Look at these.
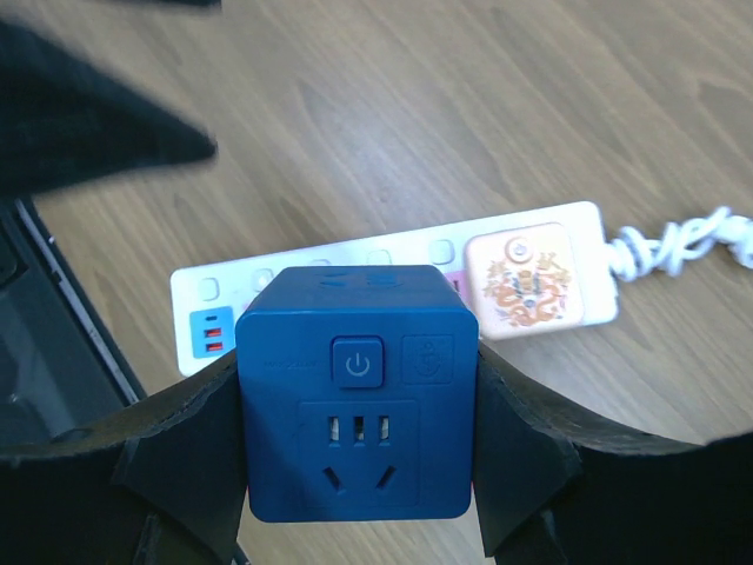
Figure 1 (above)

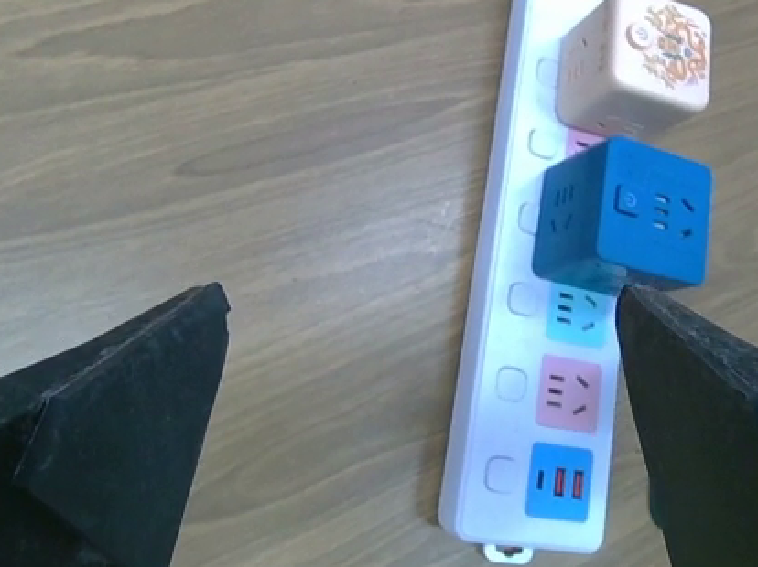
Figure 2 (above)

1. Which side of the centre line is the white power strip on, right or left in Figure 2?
right
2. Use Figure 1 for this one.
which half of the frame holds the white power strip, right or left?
left
